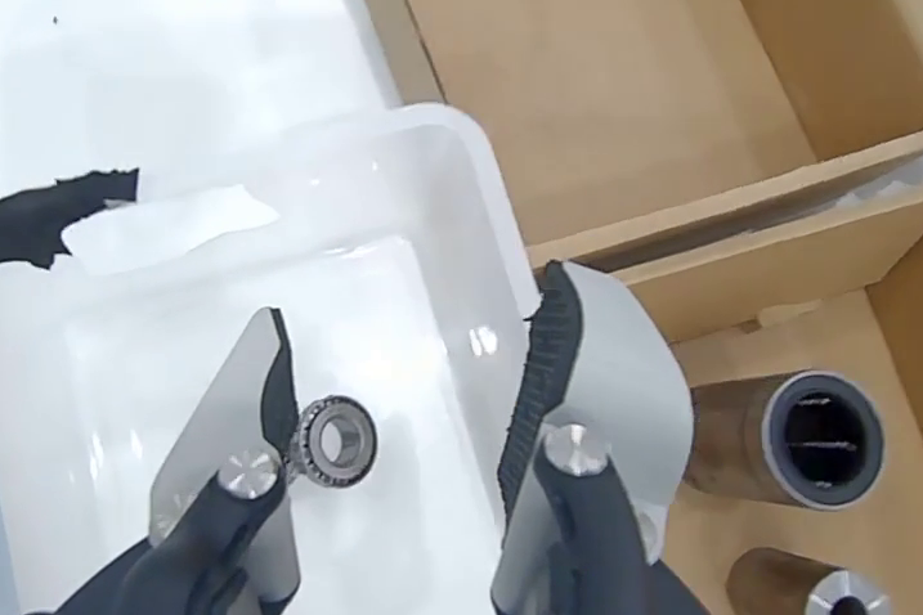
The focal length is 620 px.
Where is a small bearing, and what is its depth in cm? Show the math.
Location: (337, 439)
Edges: (325, 487), (347, 398)
Size in pixels = sqrt((347 - 325)^2 + (487 - 398)^2) = 92 px
True size ≈ 3.7 cm
Distance = focal length * true size / size in pixels = 620 * 3.7 / 92 = 24.9 cm
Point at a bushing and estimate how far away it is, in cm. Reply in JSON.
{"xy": [811, 606], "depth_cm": 22.3}
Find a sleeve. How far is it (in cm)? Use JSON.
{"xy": [779, 447], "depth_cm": 21.5}
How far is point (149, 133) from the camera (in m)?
0.303
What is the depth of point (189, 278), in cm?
28.6
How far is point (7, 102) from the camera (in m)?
0.302
